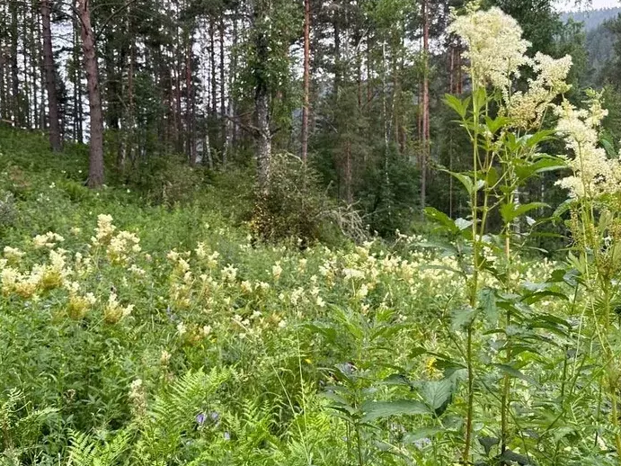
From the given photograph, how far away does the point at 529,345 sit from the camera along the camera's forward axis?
138cm

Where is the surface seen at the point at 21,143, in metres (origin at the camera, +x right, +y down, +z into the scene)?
(-9.60, -2.96, 15.18)

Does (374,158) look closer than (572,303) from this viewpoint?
No

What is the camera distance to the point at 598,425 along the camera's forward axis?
108 cm

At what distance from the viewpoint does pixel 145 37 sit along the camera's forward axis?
864 inches

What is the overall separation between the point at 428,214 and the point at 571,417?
62 cm

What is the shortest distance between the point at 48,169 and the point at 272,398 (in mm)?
11159

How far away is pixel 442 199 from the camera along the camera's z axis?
23388mm

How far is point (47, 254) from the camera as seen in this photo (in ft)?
14.9

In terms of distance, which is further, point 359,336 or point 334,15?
point 334,15

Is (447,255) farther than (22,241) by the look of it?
No

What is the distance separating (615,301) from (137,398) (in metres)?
1.65

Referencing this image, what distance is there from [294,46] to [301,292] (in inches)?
695

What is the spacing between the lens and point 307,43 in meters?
17.2

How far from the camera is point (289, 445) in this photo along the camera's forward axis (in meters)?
2.03

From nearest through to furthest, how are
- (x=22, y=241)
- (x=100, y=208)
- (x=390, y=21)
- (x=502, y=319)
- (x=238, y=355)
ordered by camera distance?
(x=502, y=319), (x=238, y=355), (x=22, y=241), (x=100, y=208), (x=390, y=21)

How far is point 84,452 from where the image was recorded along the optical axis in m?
1.64

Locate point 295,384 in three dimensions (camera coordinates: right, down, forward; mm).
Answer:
(-98, 914, 2895)

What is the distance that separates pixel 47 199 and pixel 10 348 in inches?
245

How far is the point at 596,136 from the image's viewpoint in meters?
1.21

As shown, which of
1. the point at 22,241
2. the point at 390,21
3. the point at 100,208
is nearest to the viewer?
the point at 22,241

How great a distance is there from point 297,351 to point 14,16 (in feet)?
96.3

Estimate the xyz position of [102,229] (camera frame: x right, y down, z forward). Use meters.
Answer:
(-1.62, -0.02, 3.61)
